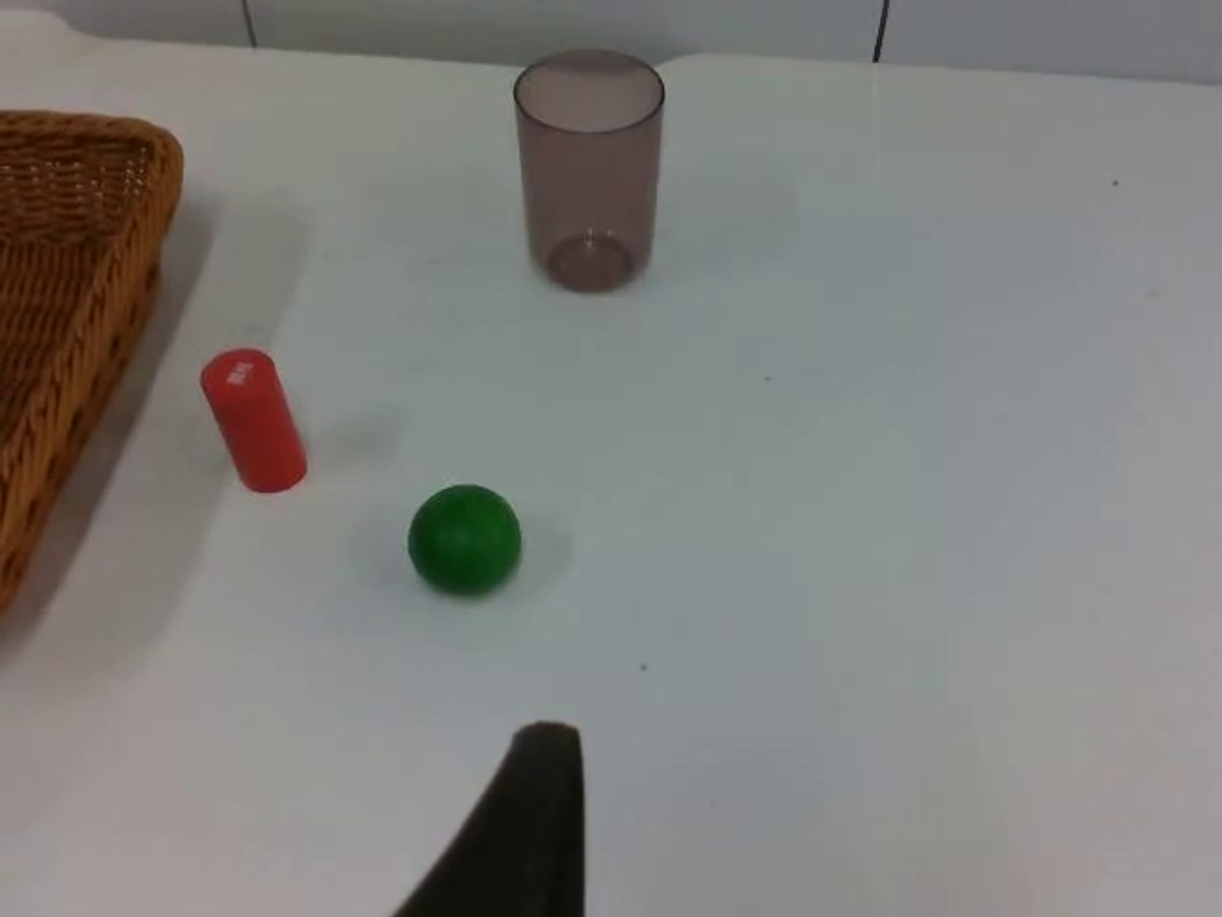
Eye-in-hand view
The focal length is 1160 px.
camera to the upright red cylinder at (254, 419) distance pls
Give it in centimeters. Roughly 46.4cm.
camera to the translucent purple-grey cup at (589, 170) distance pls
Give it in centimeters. Roughly 52.1cm.
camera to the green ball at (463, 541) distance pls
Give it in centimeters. Roughly 43.5cm.
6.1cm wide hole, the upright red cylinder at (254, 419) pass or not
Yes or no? Yes.
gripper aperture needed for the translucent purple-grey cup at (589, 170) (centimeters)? Roughly 6.4cm.
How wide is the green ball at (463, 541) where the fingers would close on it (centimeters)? Roughly 4.4cm.
